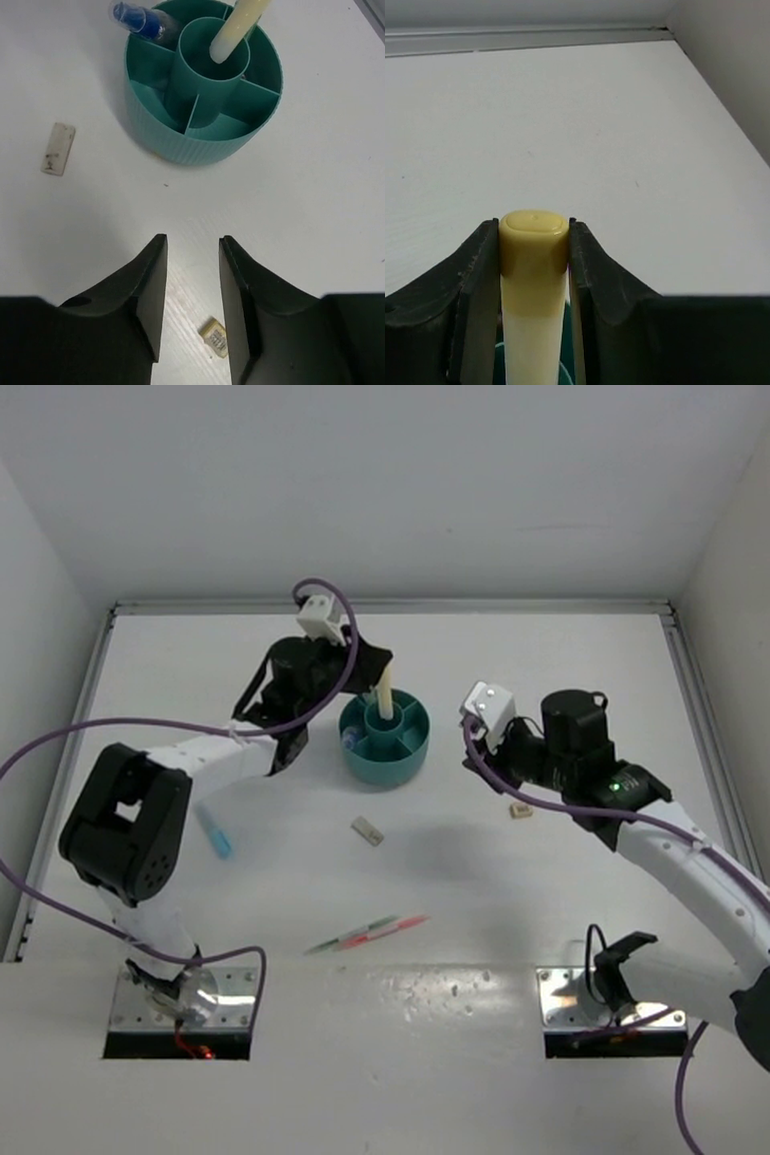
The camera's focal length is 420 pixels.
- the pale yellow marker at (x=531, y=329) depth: 6 in
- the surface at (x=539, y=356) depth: 7 in
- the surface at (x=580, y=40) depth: 24 in
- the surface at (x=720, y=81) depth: 30 in
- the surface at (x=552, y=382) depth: 7 in
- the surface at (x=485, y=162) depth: 16 in
